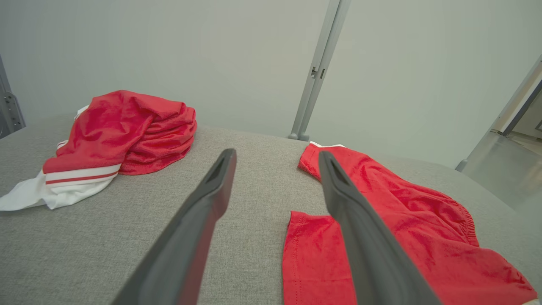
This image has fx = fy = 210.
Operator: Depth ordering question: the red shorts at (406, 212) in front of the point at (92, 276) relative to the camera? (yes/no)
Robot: No
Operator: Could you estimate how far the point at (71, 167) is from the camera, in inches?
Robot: It's roughly 8.5 inches from the lens.
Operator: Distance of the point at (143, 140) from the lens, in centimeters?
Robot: 28.0 centimeters from the camera.
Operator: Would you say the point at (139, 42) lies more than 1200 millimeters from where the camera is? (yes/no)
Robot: No
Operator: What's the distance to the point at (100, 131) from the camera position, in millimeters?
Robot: I'd say 255 millimeters.
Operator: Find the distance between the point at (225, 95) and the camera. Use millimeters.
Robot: It's 695 millimeters away.
